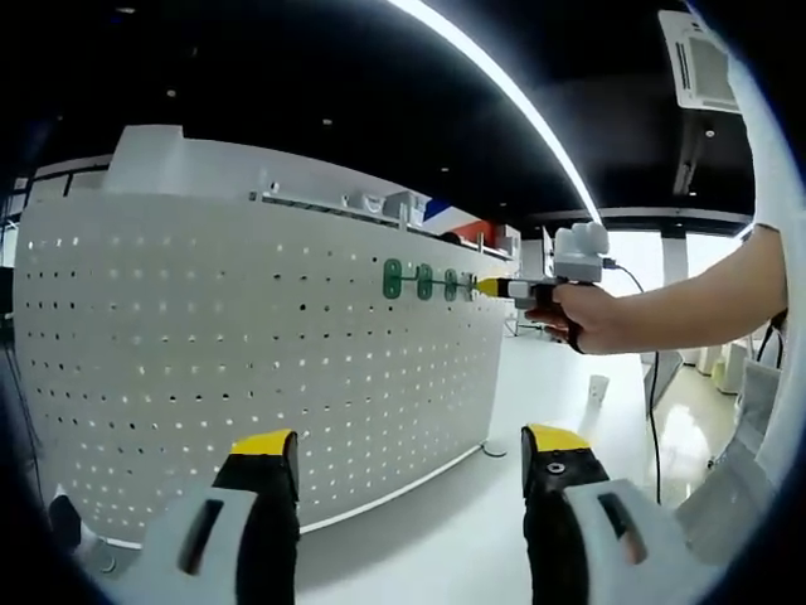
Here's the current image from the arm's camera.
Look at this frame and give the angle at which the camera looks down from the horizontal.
2 degrees
